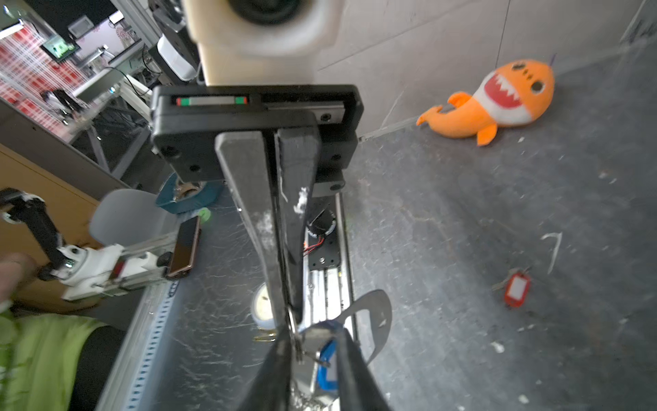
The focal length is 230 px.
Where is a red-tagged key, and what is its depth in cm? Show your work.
Pixel: (518, 283)
Edges: (510, 306), (523, 273)
Size in pixels = √((523 − 510)² + (306 − 273)²) = 35 px
Real size ≈ 5.2 cm
Distance = focal length × real size ÷ size in pixels = 230 × 5.2 ÷ 35 = 34.2 cm
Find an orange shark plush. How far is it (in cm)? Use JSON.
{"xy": [512, 99], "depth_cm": 43.5}
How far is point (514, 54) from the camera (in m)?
0.566
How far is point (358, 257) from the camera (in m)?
0.462
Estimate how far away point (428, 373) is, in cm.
32.6
